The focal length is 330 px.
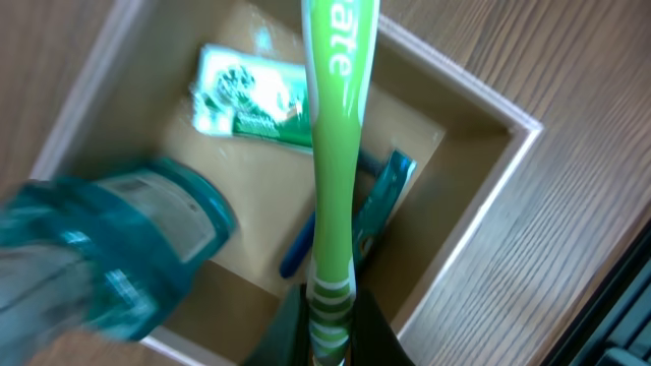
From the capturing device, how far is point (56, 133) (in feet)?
0.49

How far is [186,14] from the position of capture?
0.638 feet

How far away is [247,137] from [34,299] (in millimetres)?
165

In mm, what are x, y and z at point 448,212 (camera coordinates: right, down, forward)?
(67, 16, 181)

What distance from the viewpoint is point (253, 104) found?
21.2 centimetres

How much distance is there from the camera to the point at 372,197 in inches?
9.28

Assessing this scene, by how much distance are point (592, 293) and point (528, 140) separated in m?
0.21

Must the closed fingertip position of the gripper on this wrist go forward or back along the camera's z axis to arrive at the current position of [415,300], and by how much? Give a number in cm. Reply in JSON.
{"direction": "forward", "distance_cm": 7.1}

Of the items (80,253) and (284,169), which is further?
(284,169)

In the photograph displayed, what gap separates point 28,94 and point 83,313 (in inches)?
8.24

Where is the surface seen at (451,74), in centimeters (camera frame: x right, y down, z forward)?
(5.5, -4.8, 14.6)

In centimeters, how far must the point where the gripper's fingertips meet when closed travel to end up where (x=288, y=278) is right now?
17.1

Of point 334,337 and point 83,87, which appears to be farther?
point 83,87

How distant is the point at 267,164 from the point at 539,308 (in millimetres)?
256

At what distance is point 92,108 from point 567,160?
0.32 meters

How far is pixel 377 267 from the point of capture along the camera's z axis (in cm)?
23.0

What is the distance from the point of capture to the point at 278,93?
0.693 ft

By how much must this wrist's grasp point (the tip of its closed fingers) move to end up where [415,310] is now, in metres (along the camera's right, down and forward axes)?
(0.045, 0.029, 0.069)

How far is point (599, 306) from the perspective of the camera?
10.64 inches

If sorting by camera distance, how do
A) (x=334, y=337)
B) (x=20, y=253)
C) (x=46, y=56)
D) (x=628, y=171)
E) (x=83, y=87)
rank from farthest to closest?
(x=628, y=171) → (x=46, y=56) → (x=83, y=87) → (x=20, y=253) → (x=334, y=337)

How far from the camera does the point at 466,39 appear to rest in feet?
0.79

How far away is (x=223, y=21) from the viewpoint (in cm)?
23.3

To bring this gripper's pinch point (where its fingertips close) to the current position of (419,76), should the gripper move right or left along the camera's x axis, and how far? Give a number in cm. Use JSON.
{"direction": "right", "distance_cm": 4.7}

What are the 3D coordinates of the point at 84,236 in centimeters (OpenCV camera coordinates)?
(-9.1, 2.0, 12.3)

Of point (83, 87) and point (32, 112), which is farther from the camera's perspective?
point (32, 112)

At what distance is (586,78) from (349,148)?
10.76 inches

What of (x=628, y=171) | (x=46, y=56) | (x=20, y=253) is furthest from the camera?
(x=628, y=171)
